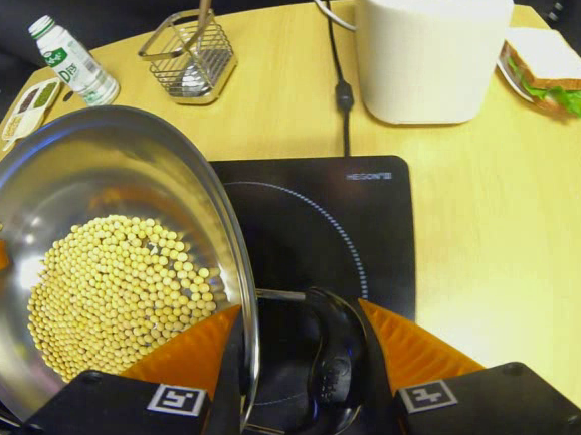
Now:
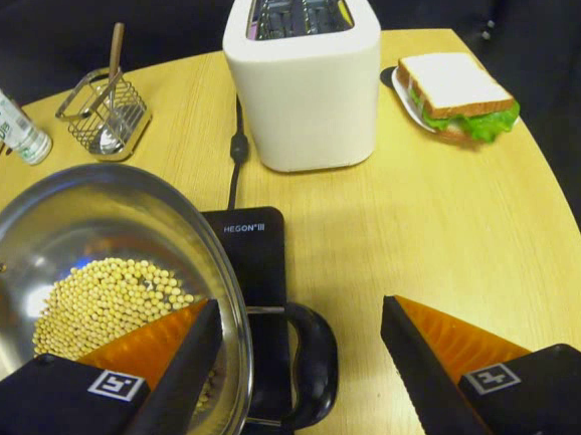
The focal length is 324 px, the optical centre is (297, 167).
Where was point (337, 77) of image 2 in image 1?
[465, 35]
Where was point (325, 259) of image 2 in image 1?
[435, 212]
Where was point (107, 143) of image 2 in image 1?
[191, 85]
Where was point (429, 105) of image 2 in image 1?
[529, 75]
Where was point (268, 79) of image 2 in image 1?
[399, 29]
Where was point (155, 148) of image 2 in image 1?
[243, 93]
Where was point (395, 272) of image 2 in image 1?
[498, 229]
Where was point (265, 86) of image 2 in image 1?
[395, 36]
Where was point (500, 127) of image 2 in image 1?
out of view
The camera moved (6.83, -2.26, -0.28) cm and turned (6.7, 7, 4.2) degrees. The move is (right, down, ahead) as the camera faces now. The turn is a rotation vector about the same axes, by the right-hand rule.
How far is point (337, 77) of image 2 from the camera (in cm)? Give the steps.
Match in image 1: (465, 35)
Lens distortion: too large to triangulate
Depth by eye ~ 22.9 cm
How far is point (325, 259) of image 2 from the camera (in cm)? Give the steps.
Match in image 1: (435, 212)
Lens distortion: too large to triangulate
Depth by eye ~ 27.8 cm
